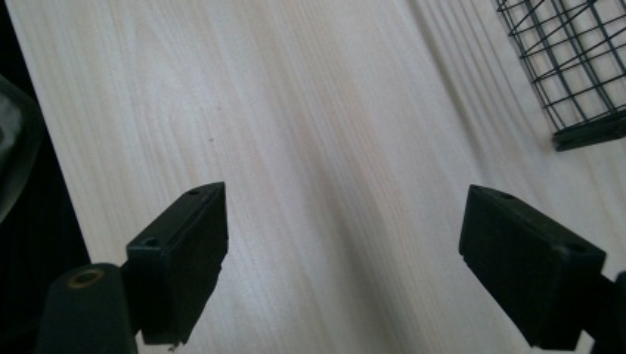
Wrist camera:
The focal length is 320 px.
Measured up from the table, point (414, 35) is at 0.0 centimeters.
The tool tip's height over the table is 4.9 centimeters.
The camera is 16.2 centimeters above the table.
